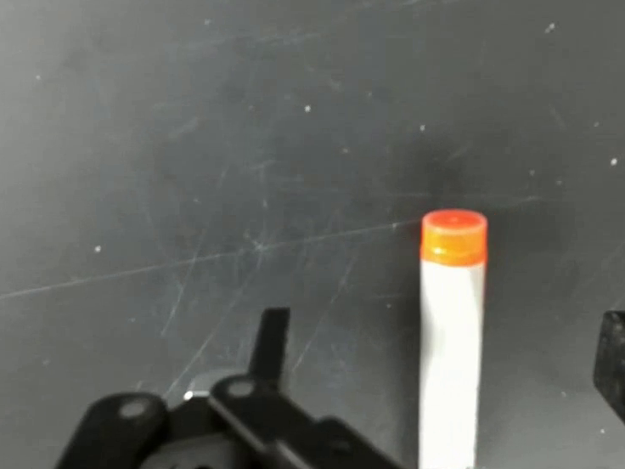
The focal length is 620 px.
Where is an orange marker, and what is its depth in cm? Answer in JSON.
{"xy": [453, 340], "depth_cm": 16.3}
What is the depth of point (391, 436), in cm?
19.6
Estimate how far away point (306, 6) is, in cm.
14.3
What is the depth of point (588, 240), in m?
0.174
